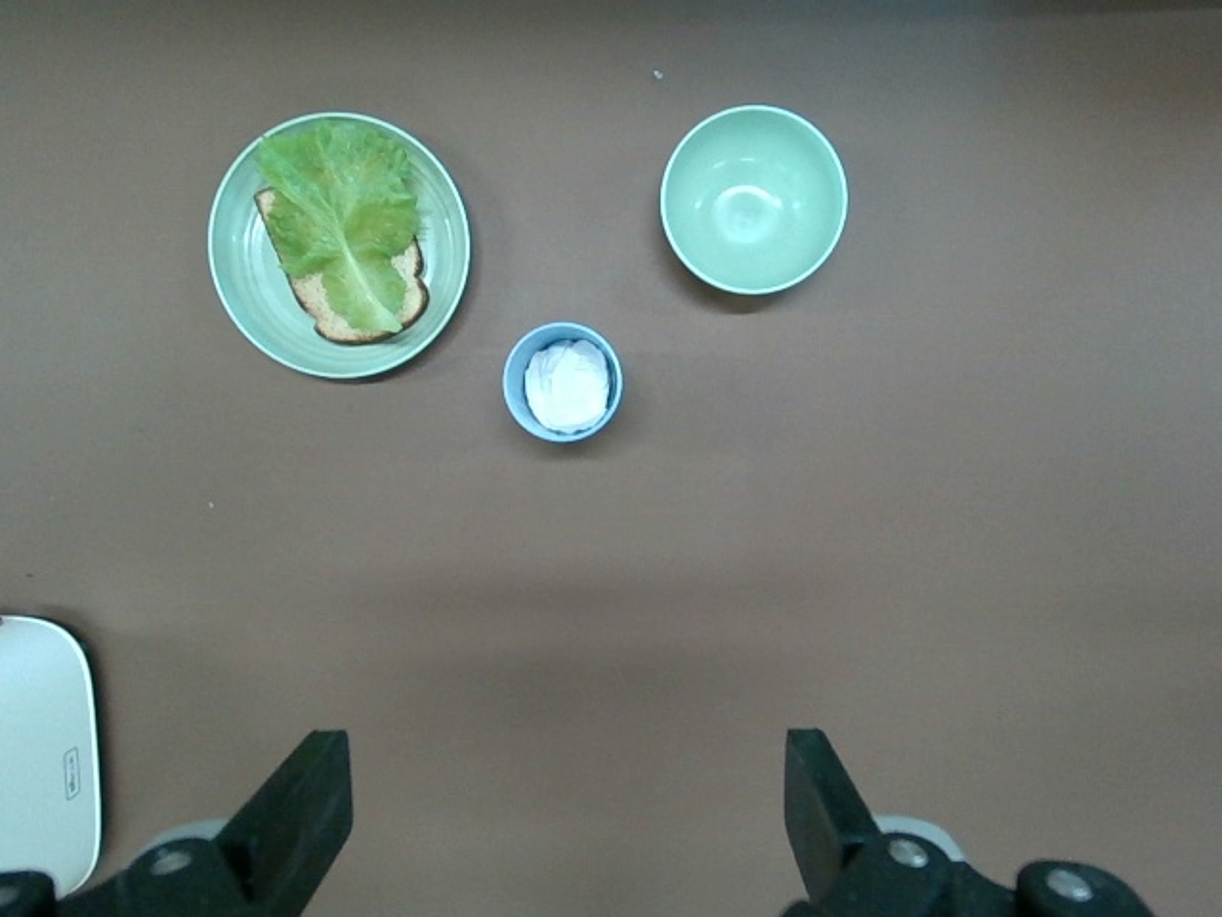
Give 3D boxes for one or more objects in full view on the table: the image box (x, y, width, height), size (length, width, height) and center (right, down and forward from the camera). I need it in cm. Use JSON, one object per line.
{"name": "small blue bowl", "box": [502, 321, 120, 122], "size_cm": [8.4, 8.3, 7.3], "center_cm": [-3.5, -5.6, 55.7]}
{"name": "green bowl", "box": [208, 113, 264, 265], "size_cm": [19.8, 19.2, 2.4], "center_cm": [-20.8, -16.4, 57.6]}
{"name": "green bowl", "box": [661, 105, 187, 189], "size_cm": [13.3, 12.7, 4.9], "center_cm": [10.5, -19.1, 56.1]}

